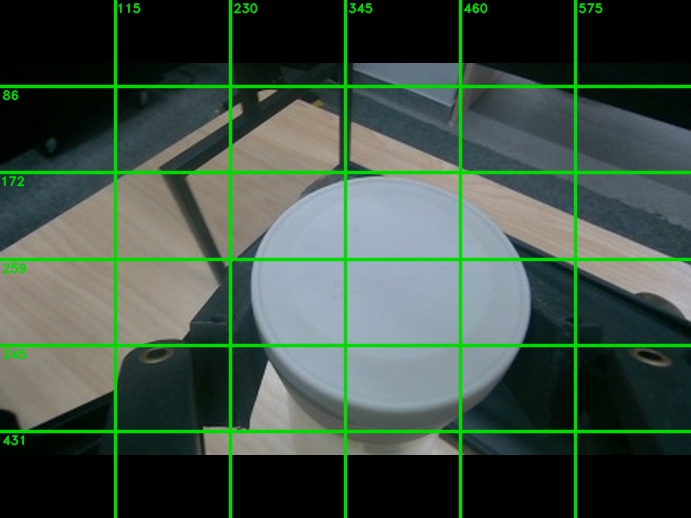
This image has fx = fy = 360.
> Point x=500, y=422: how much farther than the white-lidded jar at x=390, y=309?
8.1 inches
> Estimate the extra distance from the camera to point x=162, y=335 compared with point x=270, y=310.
10.4 inches
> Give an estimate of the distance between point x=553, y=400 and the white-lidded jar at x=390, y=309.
1.5 inches
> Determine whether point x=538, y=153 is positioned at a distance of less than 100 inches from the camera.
yes
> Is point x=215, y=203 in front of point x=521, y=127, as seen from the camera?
yes
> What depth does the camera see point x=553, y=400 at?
3.0 inches
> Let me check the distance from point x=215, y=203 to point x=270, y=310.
15.2 inches
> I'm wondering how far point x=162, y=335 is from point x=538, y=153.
68.6 inches
